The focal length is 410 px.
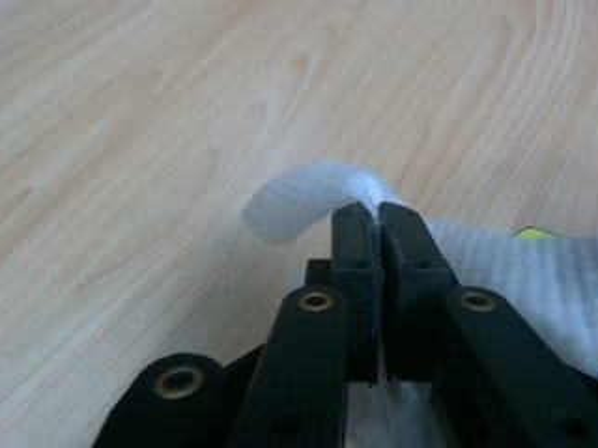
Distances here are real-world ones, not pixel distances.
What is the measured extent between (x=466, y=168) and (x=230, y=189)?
5.48 inches

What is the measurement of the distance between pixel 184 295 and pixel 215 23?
0.599ft

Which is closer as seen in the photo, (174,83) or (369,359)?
(369,359)

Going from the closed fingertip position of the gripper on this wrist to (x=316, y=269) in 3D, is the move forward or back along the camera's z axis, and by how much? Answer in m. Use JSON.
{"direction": "back", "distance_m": 0.021}

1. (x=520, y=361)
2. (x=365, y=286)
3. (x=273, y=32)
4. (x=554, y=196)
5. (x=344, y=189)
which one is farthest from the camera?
(x=273, y=32)

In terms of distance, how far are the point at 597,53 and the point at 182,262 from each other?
330 millimetres

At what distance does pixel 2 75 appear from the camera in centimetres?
24.5

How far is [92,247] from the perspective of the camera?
0.207 m

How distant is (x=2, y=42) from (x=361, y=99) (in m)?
0.217

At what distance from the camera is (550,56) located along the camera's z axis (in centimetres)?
28.1

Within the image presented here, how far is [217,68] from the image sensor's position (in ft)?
0.842

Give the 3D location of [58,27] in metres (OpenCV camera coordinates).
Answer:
(-0.148, -0.122, 0.262)

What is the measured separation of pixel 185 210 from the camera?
0.712ft

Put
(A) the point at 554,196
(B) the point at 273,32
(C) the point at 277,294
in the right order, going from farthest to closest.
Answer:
(B) the point at 273,32, (A) the point at 554,196, (C) the point at 277,294

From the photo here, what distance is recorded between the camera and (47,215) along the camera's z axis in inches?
8.34

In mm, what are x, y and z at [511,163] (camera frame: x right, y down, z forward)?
(132, -38, 241)

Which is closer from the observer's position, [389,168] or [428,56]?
[389,168]

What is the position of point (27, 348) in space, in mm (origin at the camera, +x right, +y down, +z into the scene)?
(-119, 55, 187)

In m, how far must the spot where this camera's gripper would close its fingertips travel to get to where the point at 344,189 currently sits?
0.019

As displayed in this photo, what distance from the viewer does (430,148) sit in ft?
0.793

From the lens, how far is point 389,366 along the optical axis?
3.18 inches

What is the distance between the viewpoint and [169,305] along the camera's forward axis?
0.197 m

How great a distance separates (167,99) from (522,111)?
0.227 meters

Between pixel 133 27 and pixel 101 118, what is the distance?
7.2cm

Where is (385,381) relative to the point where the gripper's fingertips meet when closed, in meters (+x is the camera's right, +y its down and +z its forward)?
(-0.002, 0.026, -0.028)

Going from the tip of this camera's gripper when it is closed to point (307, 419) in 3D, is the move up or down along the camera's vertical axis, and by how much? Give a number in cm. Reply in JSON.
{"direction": "down", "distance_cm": 1.7}

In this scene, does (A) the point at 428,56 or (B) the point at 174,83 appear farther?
(A) the point at 428,56
